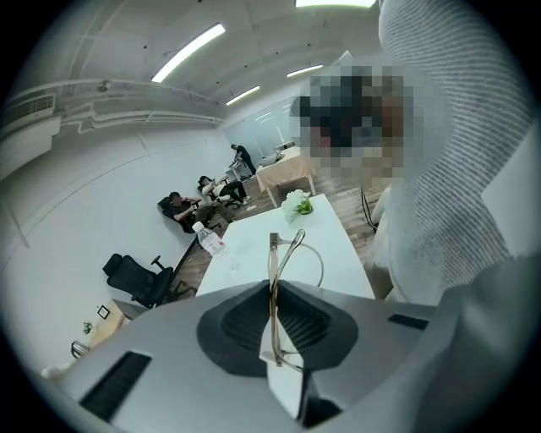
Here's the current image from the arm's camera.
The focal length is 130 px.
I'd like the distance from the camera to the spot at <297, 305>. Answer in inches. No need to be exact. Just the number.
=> 3
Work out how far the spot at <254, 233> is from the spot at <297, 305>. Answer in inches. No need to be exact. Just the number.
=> 22
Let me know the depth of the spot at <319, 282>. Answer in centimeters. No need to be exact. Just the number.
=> 31
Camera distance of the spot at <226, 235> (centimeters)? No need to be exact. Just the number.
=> 72
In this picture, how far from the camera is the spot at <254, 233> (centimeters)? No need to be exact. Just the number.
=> 62
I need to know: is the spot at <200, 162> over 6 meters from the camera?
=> No
